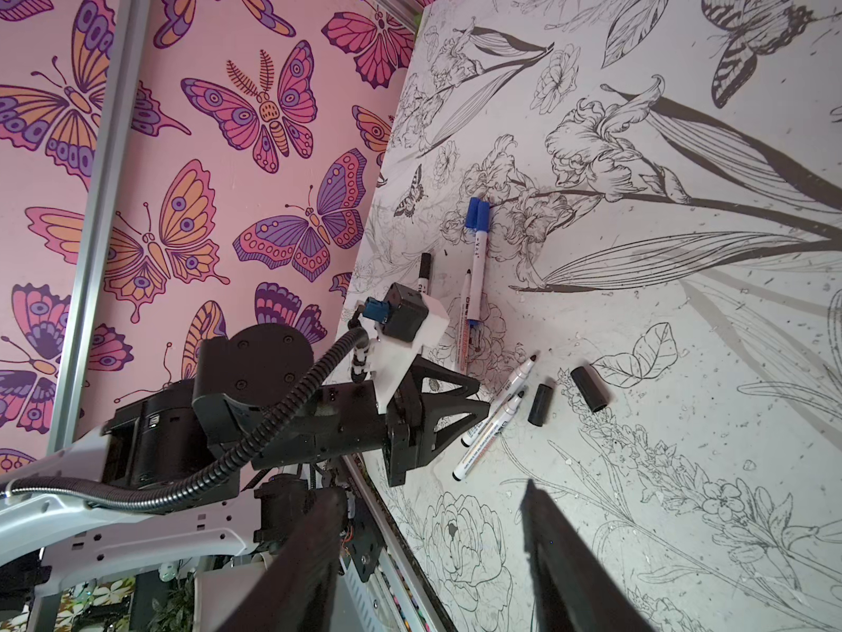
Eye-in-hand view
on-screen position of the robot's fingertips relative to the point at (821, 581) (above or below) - Above.
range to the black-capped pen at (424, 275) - 495 millimeters.
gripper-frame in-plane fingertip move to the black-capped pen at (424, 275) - Left: 2 millimeters, down: 97 millimeters.
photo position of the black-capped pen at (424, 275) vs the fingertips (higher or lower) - Higher.
